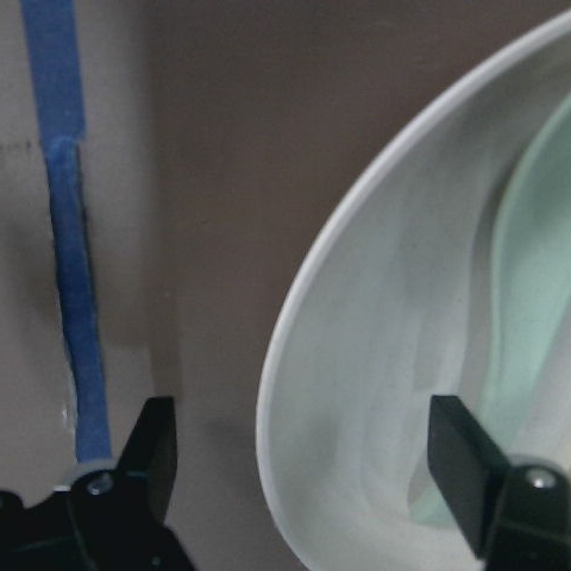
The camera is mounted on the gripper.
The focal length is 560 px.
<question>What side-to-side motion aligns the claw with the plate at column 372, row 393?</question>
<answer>Right: 2.2 centimeters</answer>
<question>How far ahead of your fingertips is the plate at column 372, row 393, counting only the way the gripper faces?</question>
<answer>About 1.2 centimeters</answer>
